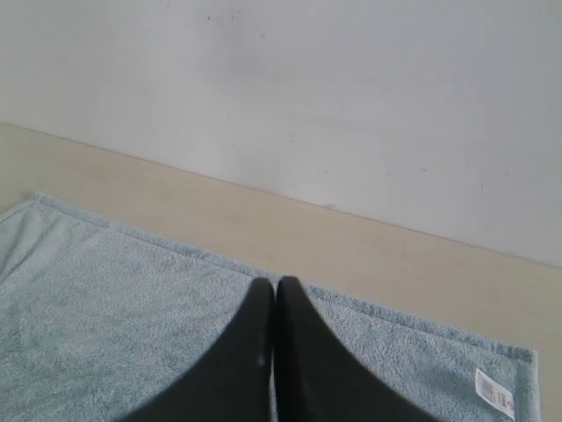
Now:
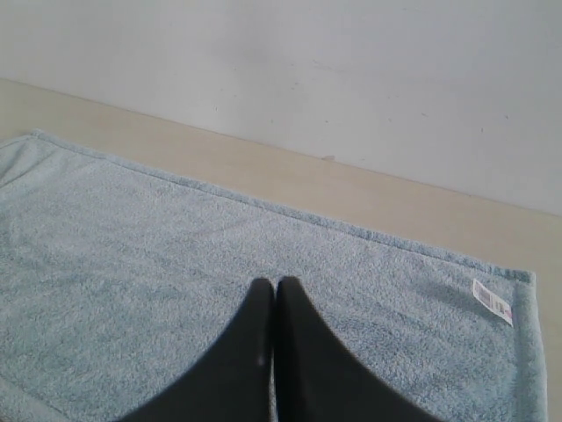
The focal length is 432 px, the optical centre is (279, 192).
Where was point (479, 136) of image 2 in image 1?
[480, 193]
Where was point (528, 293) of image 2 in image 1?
[529, 377]
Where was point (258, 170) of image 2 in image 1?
[260, 229]
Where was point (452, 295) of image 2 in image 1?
[455, 385]
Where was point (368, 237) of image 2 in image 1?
[371, 313]
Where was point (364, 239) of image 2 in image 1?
[368, 315]
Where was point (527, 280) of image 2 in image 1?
[529, 360]
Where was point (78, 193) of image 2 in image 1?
[84, 275]
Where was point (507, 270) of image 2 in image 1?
[509, 348]
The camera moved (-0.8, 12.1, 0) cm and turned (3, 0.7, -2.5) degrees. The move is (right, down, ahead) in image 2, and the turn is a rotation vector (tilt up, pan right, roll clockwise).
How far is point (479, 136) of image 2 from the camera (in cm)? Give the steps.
In image 1: (480, 193)
Lens distortion: small
Corrected for the turn = (480, 193) rotated by (-3, -0.7, 2.5) degrees = (473, 224)
Disparity in y = 224 − 136 = 88 px
Pixels from centre = 224 − 192 = 32 px
Depth = (focal length × move down − pixels from centre × move ahead) / disparity = (432 × 12.1 − 32 × 0) / 88 = (5227.2 − 0) / 88 = 5227.2 / 88 = 59.4 cm
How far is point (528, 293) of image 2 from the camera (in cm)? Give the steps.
In image 1: (529, 377)
Lens distortion: small
Corrected for the turn = (529, 377) rotated by (-3, -0.7, 2.5) degrees = (519, 414)
Disparity in y = 414 − 293 = 121 px
Pixels from centre = 414 − 192 = 222 px
Depth = (focal length × move down − pixels from centre × move ahead) / disparity = (432 × 12.1 − 222 × 0) / 121 = (5227.2 − 0) / 121 = 5227.2 / 121 = 43.2 cm
